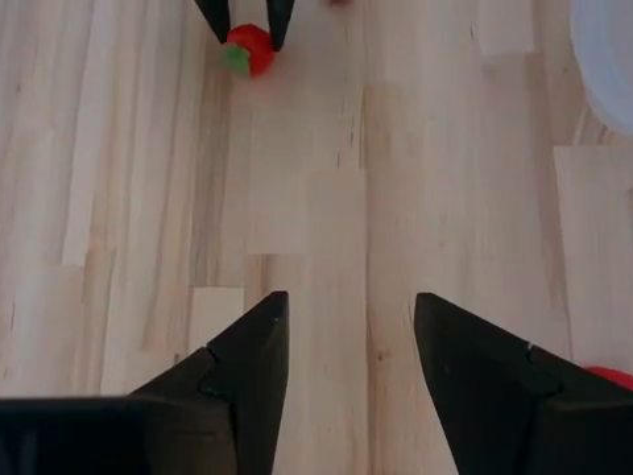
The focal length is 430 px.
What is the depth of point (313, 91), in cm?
35.6
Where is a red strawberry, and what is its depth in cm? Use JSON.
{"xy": [248, 48], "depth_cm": 33.8}
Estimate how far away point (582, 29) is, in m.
0.33
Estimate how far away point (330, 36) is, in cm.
36.5
